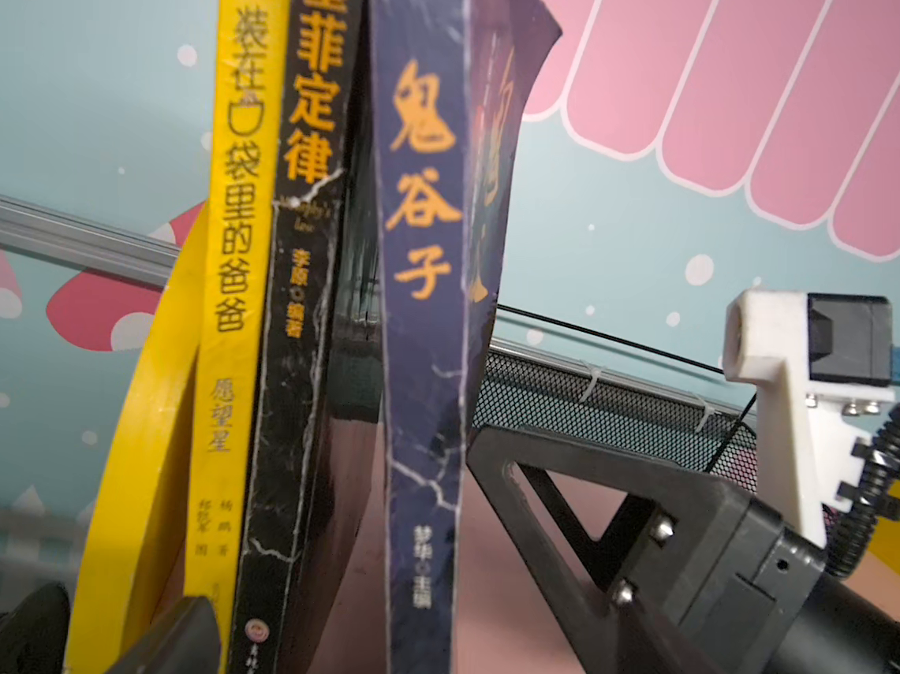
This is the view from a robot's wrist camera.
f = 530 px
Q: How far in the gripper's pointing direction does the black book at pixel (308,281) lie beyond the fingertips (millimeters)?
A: About 42 millimeters
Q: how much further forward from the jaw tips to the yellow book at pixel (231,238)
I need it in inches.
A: About 1.8 inches
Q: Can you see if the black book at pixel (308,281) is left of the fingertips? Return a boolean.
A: True
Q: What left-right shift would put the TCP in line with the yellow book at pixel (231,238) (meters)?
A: Left: 0.037 meters
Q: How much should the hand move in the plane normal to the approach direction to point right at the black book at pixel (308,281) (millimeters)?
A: Left: 21 millimeters, up: 46 millimeters
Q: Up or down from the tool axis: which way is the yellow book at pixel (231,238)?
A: Up
